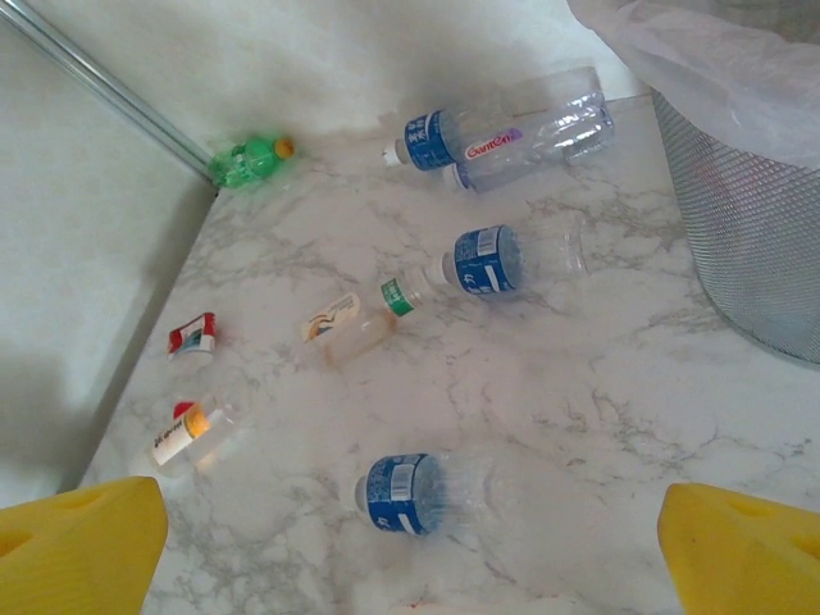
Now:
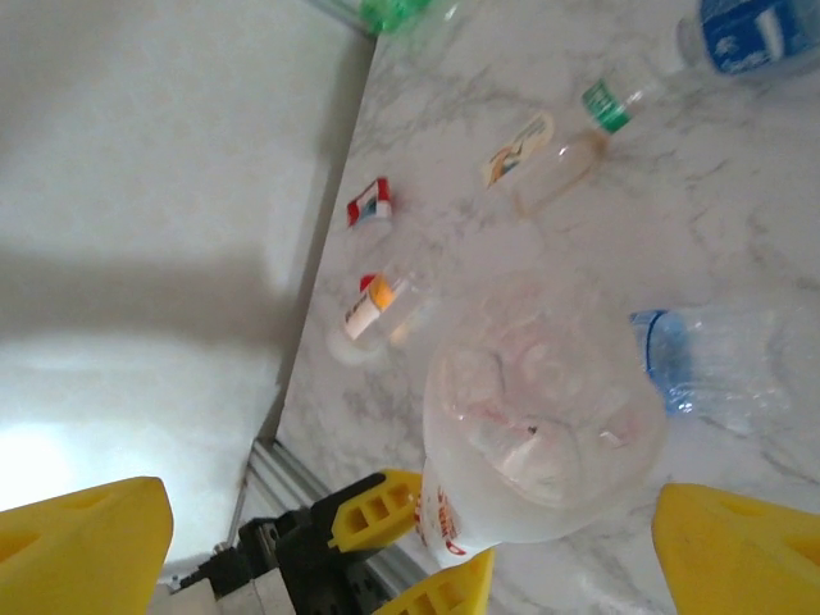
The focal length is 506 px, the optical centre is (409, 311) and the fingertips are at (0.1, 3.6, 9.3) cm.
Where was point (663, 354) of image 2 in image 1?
[422, 486]
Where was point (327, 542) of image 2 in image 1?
out of view
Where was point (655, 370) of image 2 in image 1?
[416, 499]
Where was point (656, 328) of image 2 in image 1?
[419, 467]
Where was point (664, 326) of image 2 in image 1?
[424, 465]
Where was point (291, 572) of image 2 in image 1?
out of view
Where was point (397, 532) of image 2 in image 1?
out of view
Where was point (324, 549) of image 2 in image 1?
out of view
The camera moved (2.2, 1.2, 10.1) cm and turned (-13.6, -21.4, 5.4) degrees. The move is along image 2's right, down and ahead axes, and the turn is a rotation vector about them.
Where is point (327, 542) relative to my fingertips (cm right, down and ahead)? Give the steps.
Same point in image 1: out of view, so can't triangulate
Estimated depth ≈ 22.8 cm
Right of the camera = (x − centre x) × depth / focal length = (327 − 409) × 22.8 / 506 = -3.7 cm
Down from the camera = (y − centre y) × depth / focal length = (542 − 311) × 22.8 / 506 = 10.4 cm
From the fingertips = (right, down, depth) − fingertips = (-3.7, 10.4, 22.8) − (0.1, 3.6, 9.3) = (-3.8, 6.8, 13.5) cm
Is that point where the fingertips would close? no
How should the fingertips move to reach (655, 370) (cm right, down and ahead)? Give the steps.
Same point in image 1: (416, 499)
Lens distortion: small, but there's too little parallax to triangulate reliably
Estimated depth ≈ 30.0 cm
Right of the camera = (x − centre x) × depth / focal length = (655 − 409) × 30.0 / 506 = 14.6 cm
Down from the camera = (y − centre y) × depth / focal length = (370 − 311) × 30.0 / 506 = 3.5 cm
From the fingertips = (right, down, depth) − fingertips = (14.6, 3.5, 30.0) − (0.1, 3.6, 9.3) = (14.5, -0.1, 20.7) cm
Is that point where the fingertips would close? no
